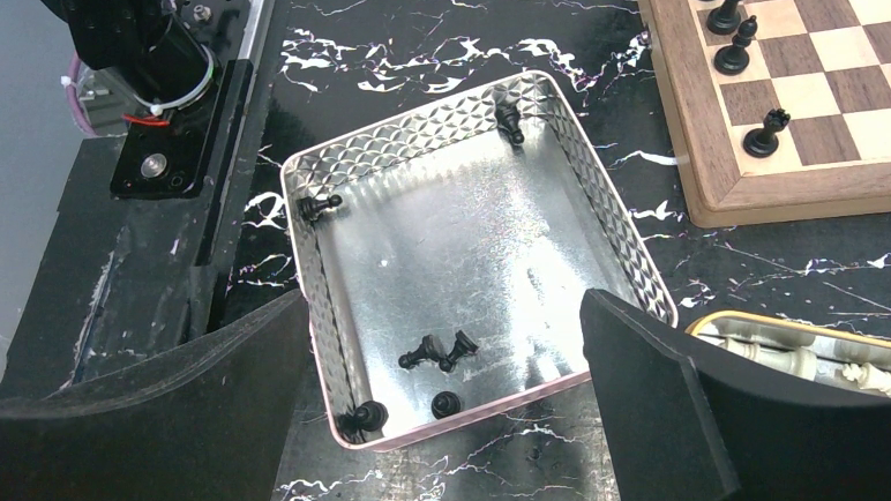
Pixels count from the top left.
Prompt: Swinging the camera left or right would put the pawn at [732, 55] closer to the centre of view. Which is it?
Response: Right

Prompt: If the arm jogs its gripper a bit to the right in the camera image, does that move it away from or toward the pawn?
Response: Toward

